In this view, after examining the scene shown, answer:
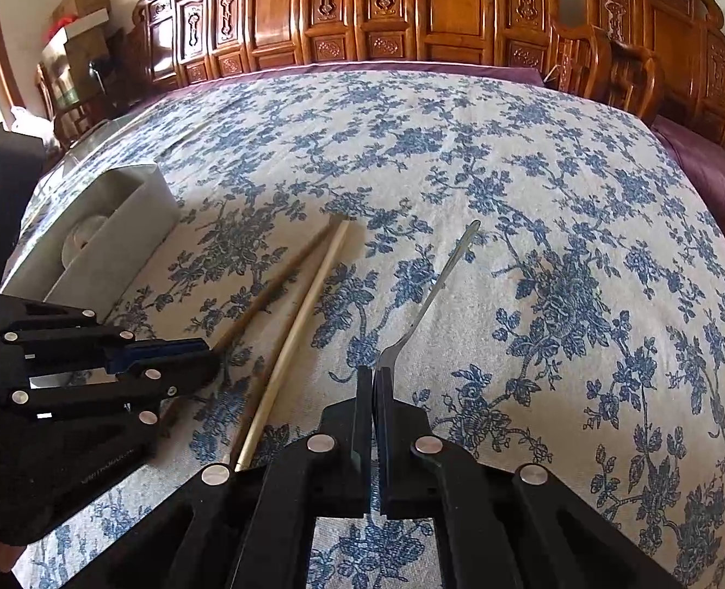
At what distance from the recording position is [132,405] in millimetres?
104

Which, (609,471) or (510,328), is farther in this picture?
(510,328)

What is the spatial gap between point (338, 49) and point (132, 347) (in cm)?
127.7

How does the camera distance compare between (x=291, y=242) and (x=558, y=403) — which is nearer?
(x=558, y=403)

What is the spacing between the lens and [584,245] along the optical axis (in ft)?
0.647

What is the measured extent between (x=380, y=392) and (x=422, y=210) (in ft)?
0.529

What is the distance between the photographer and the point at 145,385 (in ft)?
0.369

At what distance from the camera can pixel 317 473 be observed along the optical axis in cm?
7.3

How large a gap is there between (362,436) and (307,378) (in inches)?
3.25

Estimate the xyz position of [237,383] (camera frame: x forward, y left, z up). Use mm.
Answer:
(164, 66, -47)

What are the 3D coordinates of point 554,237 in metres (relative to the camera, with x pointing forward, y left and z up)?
(0.204, -0.134, 0.040)

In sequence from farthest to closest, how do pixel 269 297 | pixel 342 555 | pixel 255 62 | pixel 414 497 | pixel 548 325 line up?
pixel 255 62, pixel 269 297, pixel 548 325, pixel 342 555, pixel 414 497

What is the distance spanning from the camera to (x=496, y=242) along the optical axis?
207mm

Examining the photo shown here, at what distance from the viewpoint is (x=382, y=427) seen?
89 mm

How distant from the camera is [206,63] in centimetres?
115.7

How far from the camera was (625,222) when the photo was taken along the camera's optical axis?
8.28 inches

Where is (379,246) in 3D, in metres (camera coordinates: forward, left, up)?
(0.215, -0.011, 0.031)

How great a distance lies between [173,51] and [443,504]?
1929 mm

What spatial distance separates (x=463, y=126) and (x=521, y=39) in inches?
35.22

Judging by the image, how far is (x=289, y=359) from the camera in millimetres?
170

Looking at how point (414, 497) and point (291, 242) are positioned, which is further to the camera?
point (291, 242)

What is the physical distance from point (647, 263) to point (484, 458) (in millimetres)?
191

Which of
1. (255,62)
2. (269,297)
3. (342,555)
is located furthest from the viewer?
(255,62)
